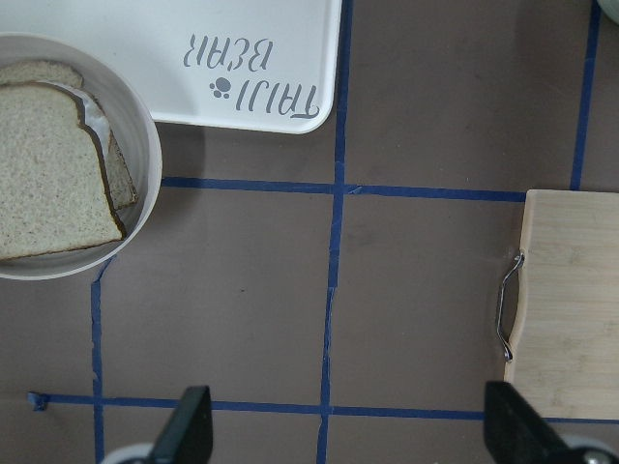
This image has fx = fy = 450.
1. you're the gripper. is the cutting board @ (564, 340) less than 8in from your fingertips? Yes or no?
no
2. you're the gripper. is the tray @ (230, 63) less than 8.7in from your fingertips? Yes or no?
no
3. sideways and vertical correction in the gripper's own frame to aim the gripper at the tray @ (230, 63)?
left: 3.5in, then up: 7.4in
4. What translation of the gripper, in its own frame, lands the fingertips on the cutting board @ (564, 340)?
right: 9.6in, then down: 3.4in, then forward: 11.4in
